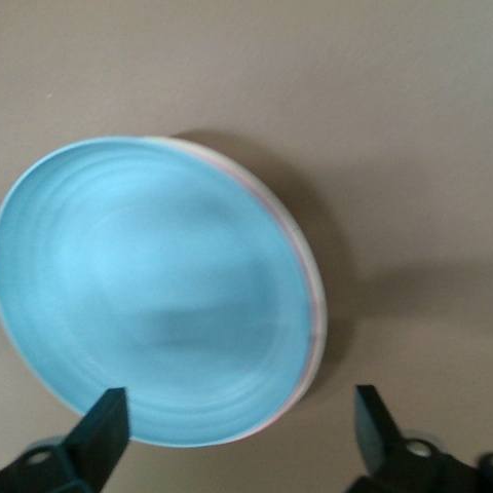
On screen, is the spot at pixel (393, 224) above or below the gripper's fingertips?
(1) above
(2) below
1
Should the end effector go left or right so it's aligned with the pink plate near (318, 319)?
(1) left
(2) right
2
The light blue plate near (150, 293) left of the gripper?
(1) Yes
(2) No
1
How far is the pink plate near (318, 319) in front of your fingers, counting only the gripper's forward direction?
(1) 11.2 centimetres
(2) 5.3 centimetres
2
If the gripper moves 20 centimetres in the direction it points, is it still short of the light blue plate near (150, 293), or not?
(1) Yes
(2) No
2
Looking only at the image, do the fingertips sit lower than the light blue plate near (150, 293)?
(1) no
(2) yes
2
